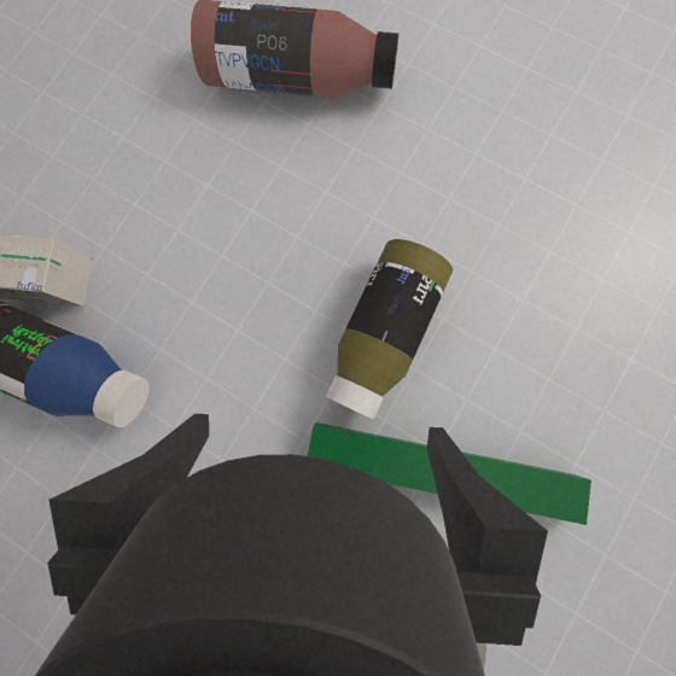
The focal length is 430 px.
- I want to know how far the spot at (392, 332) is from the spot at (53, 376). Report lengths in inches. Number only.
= 7.2
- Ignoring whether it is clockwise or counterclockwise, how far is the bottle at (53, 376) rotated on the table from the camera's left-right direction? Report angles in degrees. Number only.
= 22
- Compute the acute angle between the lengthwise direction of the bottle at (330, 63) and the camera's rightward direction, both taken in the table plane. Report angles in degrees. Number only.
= 8
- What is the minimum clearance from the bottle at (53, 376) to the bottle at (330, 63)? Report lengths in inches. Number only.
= 7.1
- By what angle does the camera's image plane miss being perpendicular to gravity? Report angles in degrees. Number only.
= 9
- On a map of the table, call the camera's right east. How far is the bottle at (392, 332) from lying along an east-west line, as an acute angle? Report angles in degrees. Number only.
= 65
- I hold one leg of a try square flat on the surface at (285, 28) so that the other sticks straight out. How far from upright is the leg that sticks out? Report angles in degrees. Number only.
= 11
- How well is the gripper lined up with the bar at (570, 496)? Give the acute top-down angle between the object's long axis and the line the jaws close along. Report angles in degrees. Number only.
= 8
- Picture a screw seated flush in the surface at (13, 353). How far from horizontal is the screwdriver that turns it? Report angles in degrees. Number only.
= 81
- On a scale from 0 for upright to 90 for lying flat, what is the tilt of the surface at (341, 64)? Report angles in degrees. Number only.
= 34
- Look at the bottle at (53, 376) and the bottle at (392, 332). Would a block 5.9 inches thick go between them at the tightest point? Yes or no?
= no
